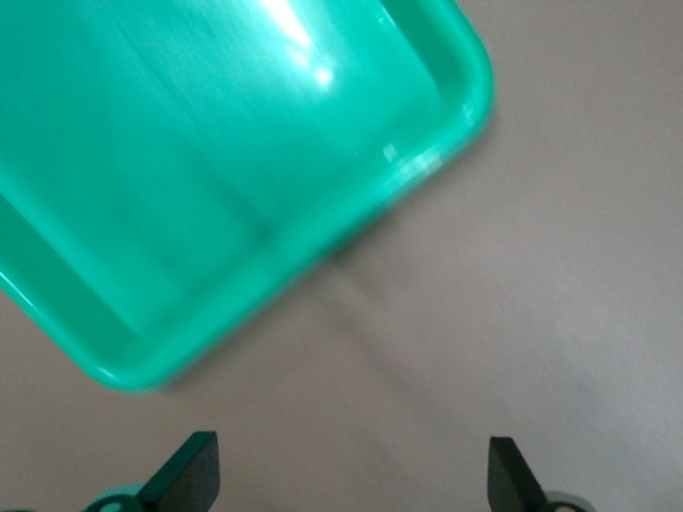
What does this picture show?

It shows part of a glossy green tray on a plain greyish-brown surface, with the tips of a dark gripper at the bottom.

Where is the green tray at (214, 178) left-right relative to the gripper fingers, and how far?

left 7.6 cm

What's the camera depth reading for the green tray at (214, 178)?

23.3 cm

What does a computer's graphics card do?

It produces the images that are shown on the screen.

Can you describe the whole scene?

A shiny green tray with rounded corners lies on a plain greyish-brown surface, partly cut off by the top and left edges of the picture. Two dark gripper fingers reach in from the bottom edge. Nothing can be seen in the visible part of the tray.

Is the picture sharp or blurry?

Somewhat blurry

